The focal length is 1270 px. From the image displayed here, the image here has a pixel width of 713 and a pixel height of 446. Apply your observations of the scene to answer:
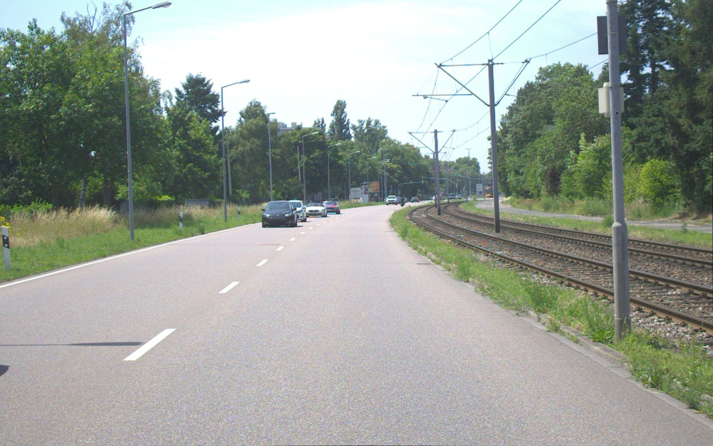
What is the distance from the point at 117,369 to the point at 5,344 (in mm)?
1582

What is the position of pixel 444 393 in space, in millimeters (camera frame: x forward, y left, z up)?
(10077, -717, -1373)

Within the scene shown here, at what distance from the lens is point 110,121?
6353 centimetres

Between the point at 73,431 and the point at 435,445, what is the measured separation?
2.40 meters

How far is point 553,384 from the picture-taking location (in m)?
10.5

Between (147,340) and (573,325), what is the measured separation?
494cm

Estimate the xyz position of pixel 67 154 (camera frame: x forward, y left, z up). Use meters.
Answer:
(63.95, 14.42, 3.21)

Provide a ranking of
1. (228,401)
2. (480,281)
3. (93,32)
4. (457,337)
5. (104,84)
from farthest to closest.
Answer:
(93,32)
(104,84)
(480,281)
(457,337)
(228,401)

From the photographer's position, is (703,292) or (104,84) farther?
(104,84)

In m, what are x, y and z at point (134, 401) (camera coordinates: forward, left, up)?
(9.61, 1.66, -1.37)

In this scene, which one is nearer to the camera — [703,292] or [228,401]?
[228,401]

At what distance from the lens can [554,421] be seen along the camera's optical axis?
8769mm

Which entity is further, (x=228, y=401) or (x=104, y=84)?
(x=104, y=84)

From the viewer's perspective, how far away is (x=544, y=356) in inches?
486

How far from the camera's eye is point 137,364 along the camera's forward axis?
11.7 m

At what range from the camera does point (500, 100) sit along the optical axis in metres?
54.5

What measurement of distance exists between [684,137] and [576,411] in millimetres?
56608

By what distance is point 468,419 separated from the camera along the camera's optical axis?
892cm

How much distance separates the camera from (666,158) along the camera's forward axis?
73.6 m

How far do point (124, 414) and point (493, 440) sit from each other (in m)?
2.68

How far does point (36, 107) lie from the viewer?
209 ft

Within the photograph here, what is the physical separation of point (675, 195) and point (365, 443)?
223 feet

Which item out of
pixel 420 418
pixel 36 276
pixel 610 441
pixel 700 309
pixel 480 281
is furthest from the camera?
pixel 36 276
